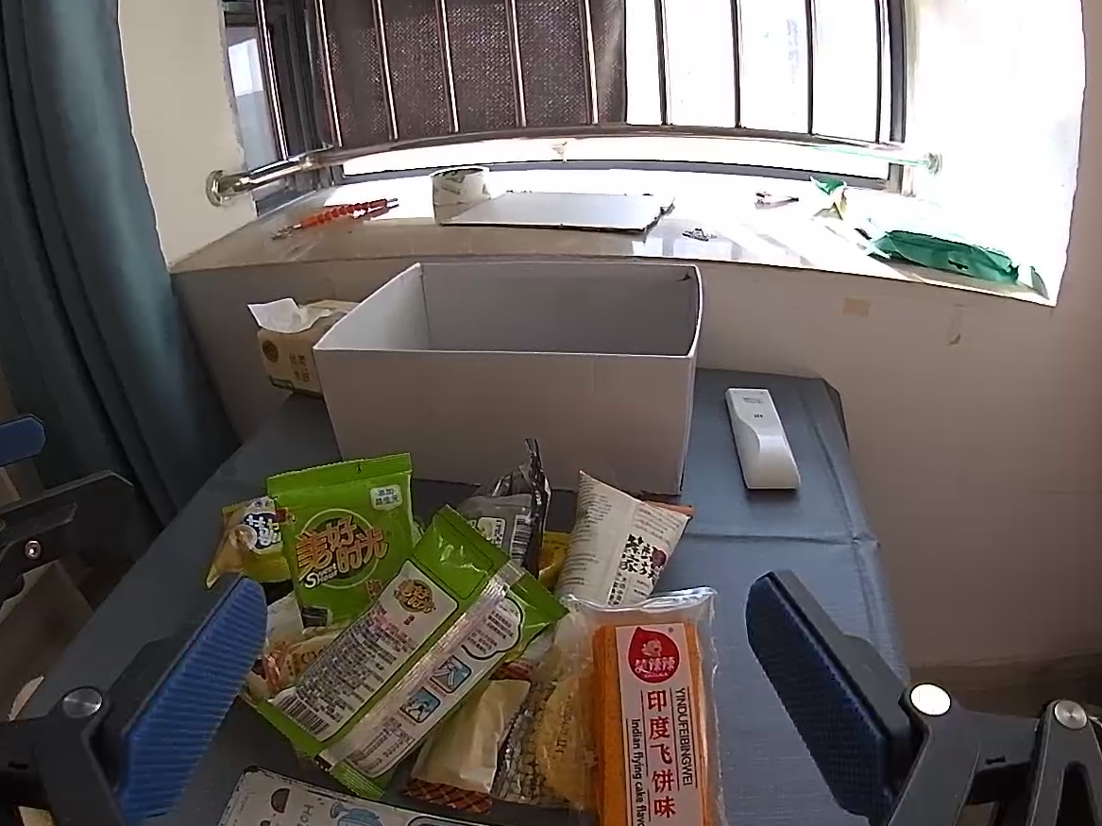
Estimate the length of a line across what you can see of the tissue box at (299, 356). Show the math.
True span: about 9.6 cm
Edge pixels: (298, 392), (302, 305)
Span in the image = sqrt((302 - 298)^2 + (392 - 305)^2) = 87 px
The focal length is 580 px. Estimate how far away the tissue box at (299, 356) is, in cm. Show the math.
Depth = focal length * true span / span in the image = 580 * 9.6 / 87 = 64.0 cm
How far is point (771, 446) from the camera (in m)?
0.43
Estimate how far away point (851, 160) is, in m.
0.89
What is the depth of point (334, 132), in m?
1.04
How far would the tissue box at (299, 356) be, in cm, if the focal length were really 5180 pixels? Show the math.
Depth = focal length * true span / span in the image = 5180 * 9.6 / 87 = 571.6 cm
